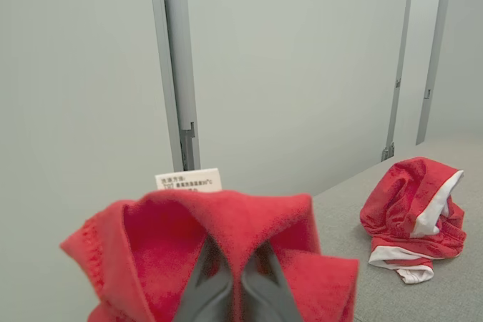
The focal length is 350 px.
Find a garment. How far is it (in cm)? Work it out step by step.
Pixel: (412, 216)
Opposite edges: (409, 160), (415, 283)
Apparent size = sqrt((415 - 409)^2 + (283 - 160)^2) = 123 px
True size: about 16.5 cm
Depth = focal length * true size / apparent size = 350 * 16.5 / 123 = 47.0 cm
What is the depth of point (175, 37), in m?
0.664
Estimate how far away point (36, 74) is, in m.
0.513
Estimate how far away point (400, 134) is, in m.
1.467
